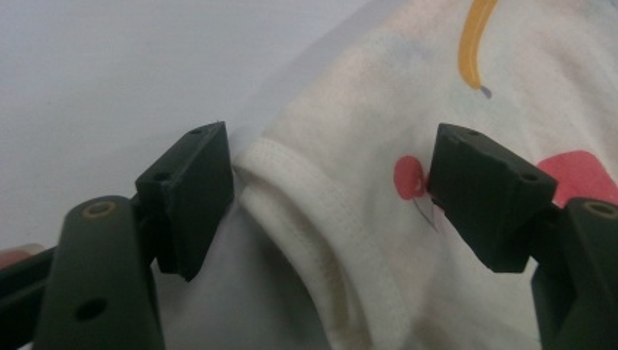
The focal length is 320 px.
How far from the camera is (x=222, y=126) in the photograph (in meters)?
0.087

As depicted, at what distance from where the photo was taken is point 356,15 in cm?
11.5

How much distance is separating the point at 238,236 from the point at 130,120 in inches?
1.94

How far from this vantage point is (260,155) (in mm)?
85

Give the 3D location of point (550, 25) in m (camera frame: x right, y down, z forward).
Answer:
(0.090, -0.056, 0.117)

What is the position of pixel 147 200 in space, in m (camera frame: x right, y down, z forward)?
(-0.033, 0.005, 0.065)

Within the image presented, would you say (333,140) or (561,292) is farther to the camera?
(333,140)

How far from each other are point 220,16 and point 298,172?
0.213 feet

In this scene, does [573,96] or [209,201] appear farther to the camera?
[573,96]

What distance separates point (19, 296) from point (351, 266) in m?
0.066

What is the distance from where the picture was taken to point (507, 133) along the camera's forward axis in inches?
4.34

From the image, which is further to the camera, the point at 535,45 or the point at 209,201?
the point at 535,45

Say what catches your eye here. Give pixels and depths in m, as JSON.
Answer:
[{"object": "cloth", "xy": [350, 219], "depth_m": 0.078}]

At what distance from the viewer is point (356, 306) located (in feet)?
0.243

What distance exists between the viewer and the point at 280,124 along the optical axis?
8.7 centimetres

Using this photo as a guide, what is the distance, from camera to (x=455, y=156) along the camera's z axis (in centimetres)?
8.3

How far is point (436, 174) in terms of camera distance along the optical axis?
3.69 inches

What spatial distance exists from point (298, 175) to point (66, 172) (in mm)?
70
